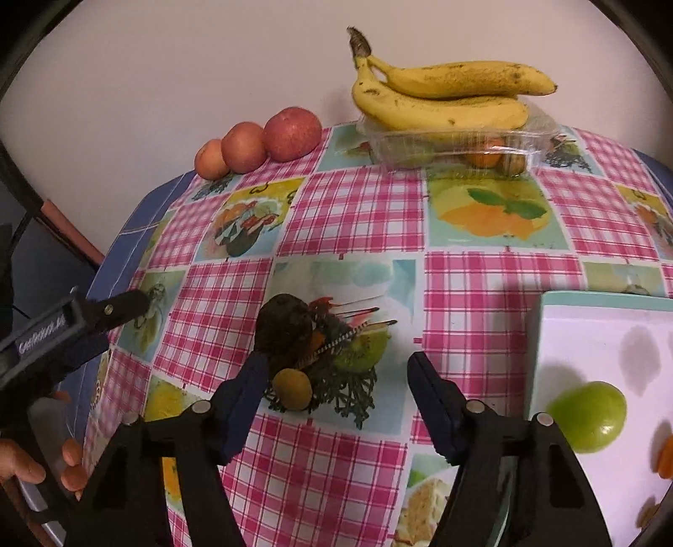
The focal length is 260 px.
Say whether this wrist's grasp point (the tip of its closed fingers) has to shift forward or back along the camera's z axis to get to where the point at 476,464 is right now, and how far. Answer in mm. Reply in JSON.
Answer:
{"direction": "back", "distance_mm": 81}

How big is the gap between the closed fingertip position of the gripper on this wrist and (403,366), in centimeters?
4.3

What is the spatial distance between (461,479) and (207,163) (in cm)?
44.0

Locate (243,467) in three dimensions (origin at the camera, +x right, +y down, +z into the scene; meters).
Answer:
(-0.063, 0.122, 0.138)

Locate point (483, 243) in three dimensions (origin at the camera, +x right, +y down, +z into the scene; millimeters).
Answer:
(104, -32, 157)

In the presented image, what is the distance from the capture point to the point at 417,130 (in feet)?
0.535

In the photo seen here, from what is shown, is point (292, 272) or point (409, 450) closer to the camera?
point (409, 450)

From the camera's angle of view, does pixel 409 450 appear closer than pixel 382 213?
Yes

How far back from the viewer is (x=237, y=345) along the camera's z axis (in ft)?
0.623

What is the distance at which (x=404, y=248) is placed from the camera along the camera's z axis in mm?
178

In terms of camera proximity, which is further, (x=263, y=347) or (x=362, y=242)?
(x=362, y=242)

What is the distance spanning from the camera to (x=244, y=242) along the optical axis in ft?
0.795

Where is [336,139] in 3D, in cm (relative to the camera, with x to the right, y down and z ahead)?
(0.1, -20.2, 30.7)

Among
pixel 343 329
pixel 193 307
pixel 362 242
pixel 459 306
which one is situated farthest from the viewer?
pixel 193 307

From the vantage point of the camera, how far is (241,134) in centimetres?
29.2

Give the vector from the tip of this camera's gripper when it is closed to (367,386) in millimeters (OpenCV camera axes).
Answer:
(18, 21, 16)

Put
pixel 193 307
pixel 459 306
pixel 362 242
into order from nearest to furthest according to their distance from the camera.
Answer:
pixel 459 306 → pixel 362 242 → pixel 193 307

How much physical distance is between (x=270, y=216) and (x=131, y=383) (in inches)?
9.72

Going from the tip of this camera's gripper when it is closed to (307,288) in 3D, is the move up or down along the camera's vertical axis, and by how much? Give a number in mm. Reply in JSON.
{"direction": "up", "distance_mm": 37}

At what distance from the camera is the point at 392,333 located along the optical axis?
0.512 feet

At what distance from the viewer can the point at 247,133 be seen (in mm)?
293

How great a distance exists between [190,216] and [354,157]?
24.3 centimetres

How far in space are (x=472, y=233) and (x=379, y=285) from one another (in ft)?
0.258

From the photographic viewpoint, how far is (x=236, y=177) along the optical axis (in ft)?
1.131

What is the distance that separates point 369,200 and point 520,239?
12.9cm

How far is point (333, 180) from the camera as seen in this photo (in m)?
0.251

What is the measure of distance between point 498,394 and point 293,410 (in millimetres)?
125
